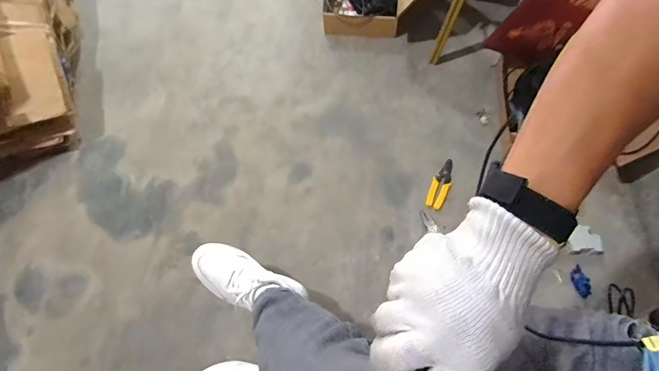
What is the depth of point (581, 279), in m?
0.93
